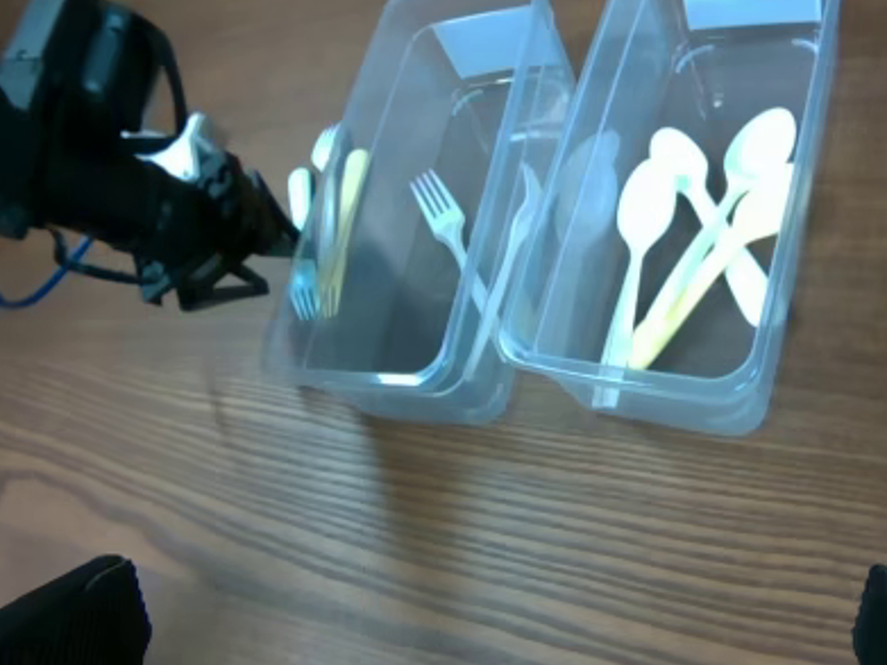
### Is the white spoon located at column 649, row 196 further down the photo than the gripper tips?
no

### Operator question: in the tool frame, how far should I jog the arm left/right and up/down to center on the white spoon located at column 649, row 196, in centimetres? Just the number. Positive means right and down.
[9.5, 5.0]

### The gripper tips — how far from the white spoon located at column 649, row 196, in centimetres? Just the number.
41.0

